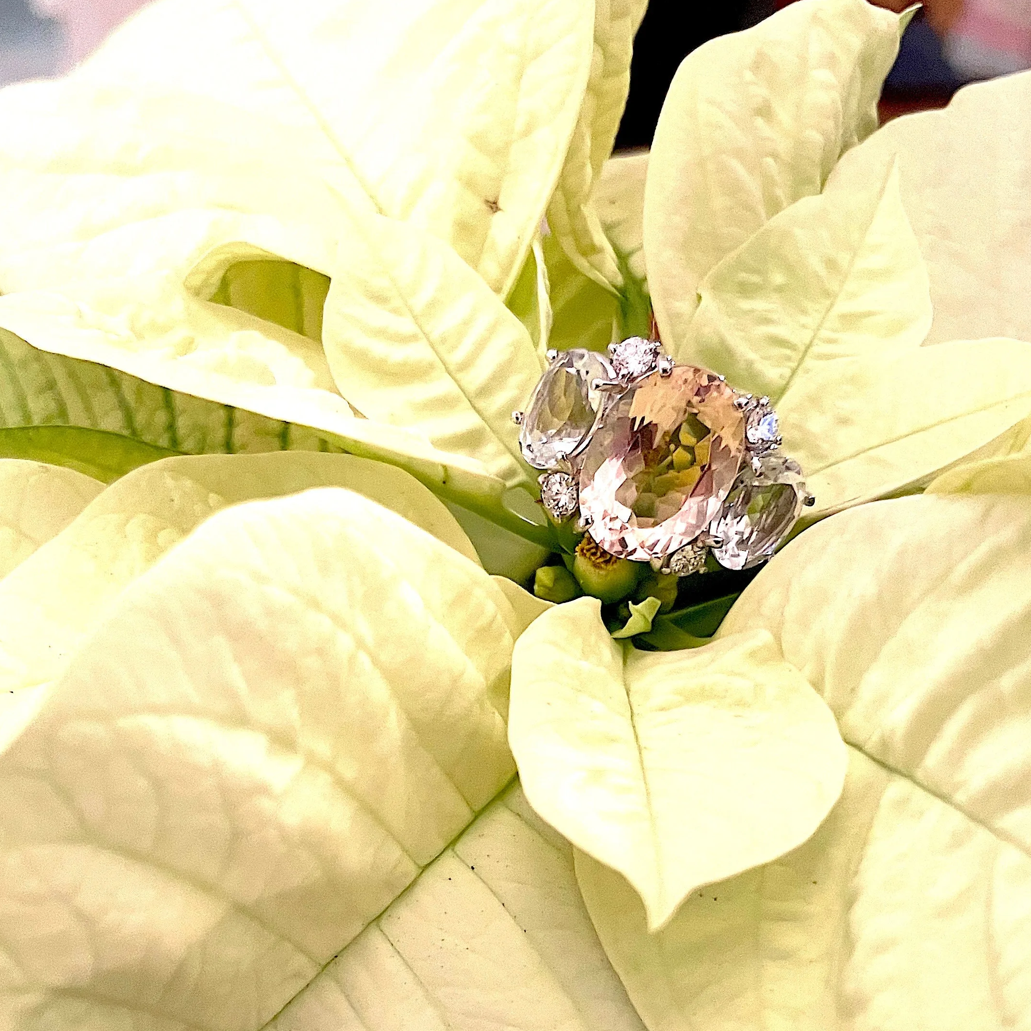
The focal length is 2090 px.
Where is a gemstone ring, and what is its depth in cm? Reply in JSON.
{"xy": [661, 457], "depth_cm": 16.1}
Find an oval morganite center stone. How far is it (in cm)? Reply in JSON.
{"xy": [661, 463], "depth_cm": 16.1}
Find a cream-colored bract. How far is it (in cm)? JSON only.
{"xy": [671, 752], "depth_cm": 14.2}
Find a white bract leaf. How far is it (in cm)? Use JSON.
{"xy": [754, 135], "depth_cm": 17.3}
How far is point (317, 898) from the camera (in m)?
0.14
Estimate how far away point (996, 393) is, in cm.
15.5
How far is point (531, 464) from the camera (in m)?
0.16
